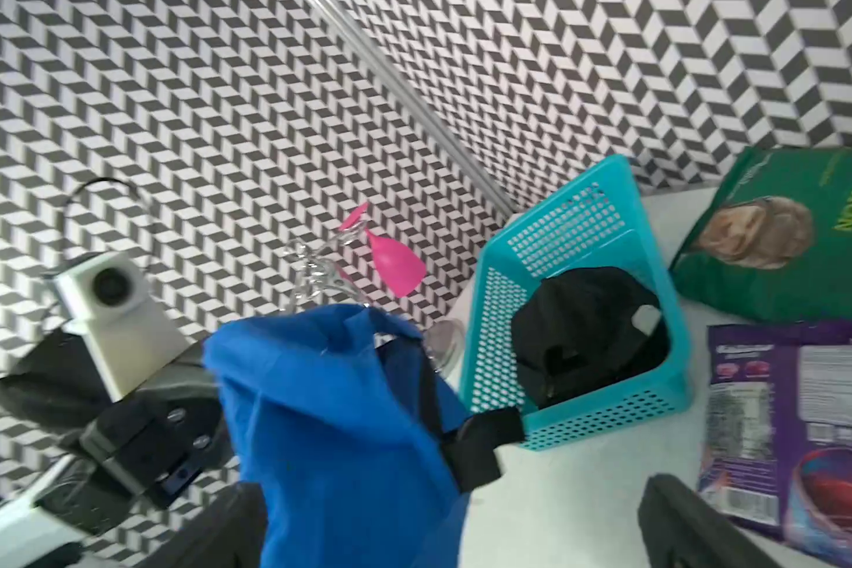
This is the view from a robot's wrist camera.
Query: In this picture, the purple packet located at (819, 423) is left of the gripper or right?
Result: Right
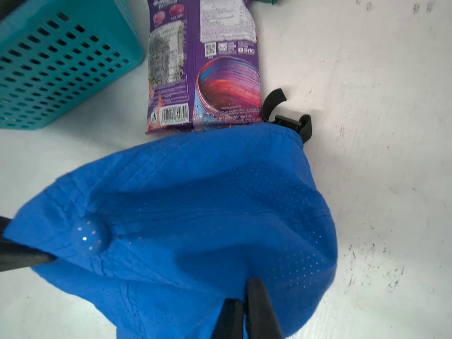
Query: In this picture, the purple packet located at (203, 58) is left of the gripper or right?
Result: Left
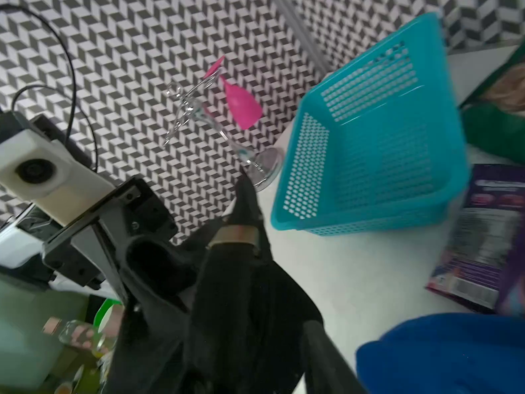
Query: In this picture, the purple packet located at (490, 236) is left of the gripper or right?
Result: Right
